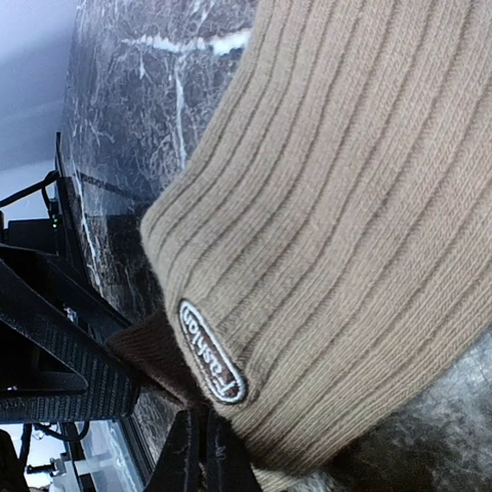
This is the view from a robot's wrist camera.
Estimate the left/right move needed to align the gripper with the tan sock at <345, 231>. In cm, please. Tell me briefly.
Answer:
Something like 2.3 centimeters to the right.
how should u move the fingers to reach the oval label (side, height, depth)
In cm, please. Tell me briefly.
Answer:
Go 0.5 centimeters to the right, 2.3 centimeters up and 0.1 centimeters back.
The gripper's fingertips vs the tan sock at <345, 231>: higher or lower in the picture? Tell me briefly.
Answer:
In the picture, the gripper's fingertips appear lower than the tan sock at <345, 231>.
